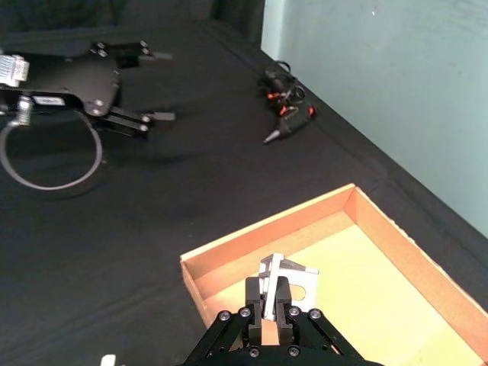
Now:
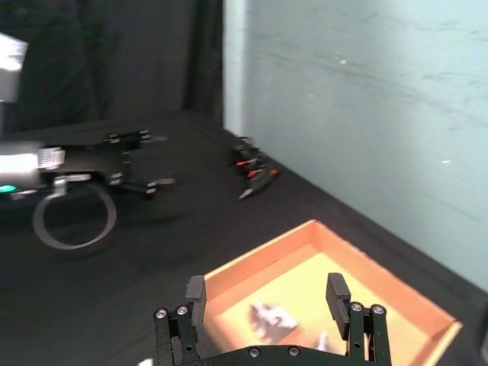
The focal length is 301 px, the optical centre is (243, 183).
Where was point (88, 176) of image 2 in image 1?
[62, 100]
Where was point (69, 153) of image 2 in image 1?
[35, 67]
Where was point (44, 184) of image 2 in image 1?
[6, 106]
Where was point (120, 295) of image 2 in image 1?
[101, 251]
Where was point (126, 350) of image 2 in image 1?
[98, 324]
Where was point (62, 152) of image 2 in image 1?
[26, 64]
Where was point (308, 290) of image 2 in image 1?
[332, 274]
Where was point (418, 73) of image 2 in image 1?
out of view
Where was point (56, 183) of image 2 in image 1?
[20, 105]
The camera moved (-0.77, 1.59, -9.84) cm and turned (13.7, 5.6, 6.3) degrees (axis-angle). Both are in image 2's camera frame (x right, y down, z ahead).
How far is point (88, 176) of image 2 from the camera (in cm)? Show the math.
Match in image 1: (62, 100)
Lens distortion: small
Without the rotation = (62, 100) rotated by (-13.7, -5.6, -6.3) degrees = (21, 193)
Disparity in x = 21 - 88 = -67 px
Pixels from centre = 21 - 243 = -222 px
Depth = (focal length × move right - pixels from centre × move ahead) / disparity = (301 × (-0.77) - (-222) × (-9.84)) / (-67) = (-231.77 - 2184.48) / (-67) = -2416.25 / (-67) = 36.1 cm
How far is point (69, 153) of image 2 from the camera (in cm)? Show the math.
Match in image 1: (35, 67)
Lens distortion: small
Without the rotation = (35, 67) rotated by (-13.7, -5.6, -6.3) degrees = (-7, 163)
Disparity in x = -7 - 69 = -76 px
Pixels from centre = -7 - 243 = -250 px
Depth = (focal length × move right - pixels from centre × move ahead) / disparity = (301 × (-0.77) - (-250) × (-9.84)) / (-76) = (-231.77 - 2460) / (-76) = -2691.77 / (-76) = 35.4 cm
